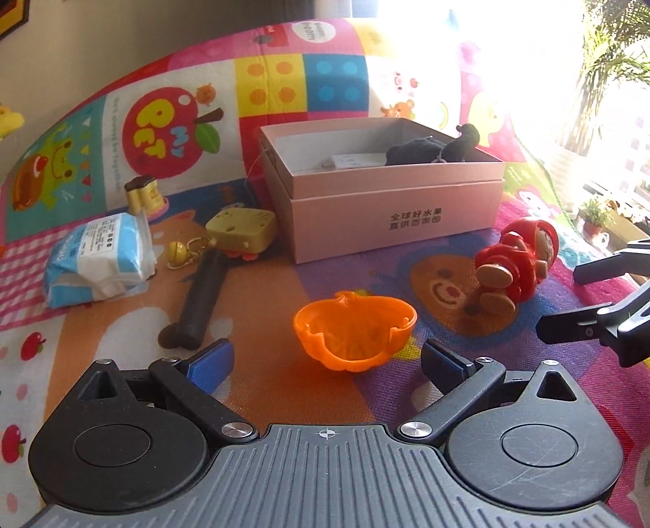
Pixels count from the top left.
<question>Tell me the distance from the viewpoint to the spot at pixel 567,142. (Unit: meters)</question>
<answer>The range from the camera to the spot at pixel 567,142 is 1.17 meters.</answer>
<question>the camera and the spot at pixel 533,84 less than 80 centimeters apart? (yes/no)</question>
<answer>No.</answer>
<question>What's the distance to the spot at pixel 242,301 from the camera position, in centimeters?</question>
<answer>From the lens, the spot at pixel 242,301 is about 20 centimeters away.</answer>
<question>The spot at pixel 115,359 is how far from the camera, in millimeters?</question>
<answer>The spot at pixel 115,359 lies at roughly 155 millimeters from the camera.</answer>
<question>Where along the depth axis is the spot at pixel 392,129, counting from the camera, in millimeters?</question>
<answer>The spot at pixel 392,129 has a depth from the camera of 380 millimeters.</answer>
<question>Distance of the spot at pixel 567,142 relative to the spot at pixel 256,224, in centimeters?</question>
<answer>Between the spot at pixel 256,224 and the spot at pixel 567,142, the distance is 181 centimeters.</answer>
